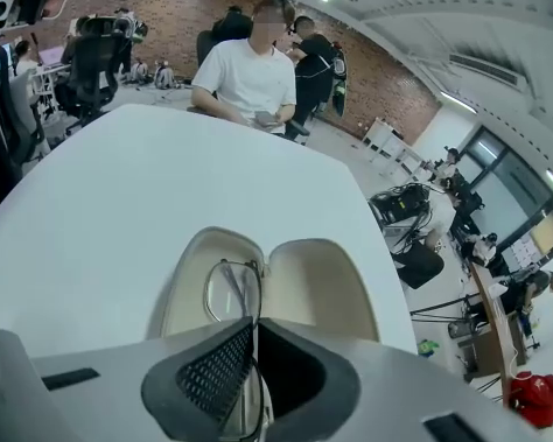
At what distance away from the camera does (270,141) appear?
39.1 cm

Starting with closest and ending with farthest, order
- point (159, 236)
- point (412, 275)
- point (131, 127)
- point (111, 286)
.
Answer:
point (111, 286)
point (159, 236)
point (131, 127)
point (412, 275)

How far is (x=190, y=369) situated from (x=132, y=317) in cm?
9.7

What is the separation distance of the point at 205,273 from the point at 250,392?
0.351 ft

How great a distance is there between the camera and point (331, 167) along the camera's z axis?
429 millimetres

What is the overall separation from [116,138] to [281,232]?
0.321 meters

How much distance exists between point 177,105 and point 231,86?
227.5cm

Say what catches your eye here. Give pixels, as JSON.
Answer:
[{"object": "glasses", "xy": [225, 283]}]

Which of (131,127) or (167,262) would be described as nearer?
(167,262)

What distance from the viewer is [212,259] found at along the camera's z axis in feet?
0.474

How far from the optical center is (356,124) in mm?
4422

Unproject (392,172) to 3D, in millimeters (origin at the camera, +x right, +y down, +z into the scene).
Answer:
(2841, -1212, 3935)

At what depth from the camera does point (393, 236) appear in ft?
3.721

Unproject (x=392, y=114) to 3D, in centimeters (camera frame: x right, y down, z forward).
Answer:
(283.2, -256.2, 360.9)

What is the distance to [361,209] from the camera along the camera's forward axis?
35.2 cm

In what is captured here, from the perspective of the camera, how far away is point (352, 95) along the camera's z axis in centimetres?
381.8

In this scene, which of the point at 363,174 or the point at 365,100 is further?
the point at 365,100

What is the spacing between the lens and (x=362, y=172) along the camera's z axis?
303.8 cm
